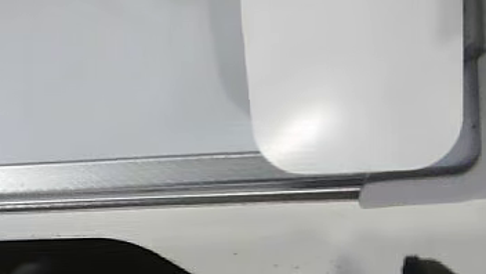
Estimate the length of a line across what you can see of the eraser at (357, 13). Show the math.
Physical size ≈ 6.0 cm
Edge pixels: (241, 15), (463, 12)
Apparent size = √((463 − 241)² + (15 − 12)²) = 222 px
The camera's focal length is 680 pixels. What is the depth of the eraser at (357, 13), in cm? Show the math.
Depth = focal length × physical size ÷ apparent size = 680 × 6.0 ÷ 222 = 18.4 cm
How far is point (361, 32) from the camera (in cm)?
18.8
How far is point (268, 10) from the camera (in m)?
0.190
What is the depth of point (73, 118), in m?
0.243
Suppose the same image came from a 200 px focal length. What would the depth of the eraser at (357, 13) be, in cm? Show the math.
Depth = focal length × physical size ÷ apparent size = 200 × 6.0 ÷ 222 = 5.4 cm
